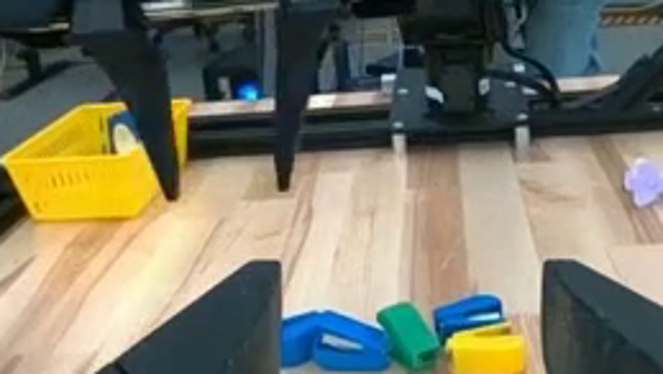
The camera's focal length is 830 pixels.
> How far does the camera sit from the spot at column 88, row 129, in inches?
29.4 inches
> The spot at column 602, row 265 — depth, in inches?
20.0 inches
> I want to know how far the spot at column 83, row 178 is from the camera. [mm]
645 millimeters
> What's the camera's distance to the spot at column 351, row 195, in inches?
25.9 inches
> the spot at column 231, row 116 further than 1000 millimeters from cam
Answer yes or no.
no
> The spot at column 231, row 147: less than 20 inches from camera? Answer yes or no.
no
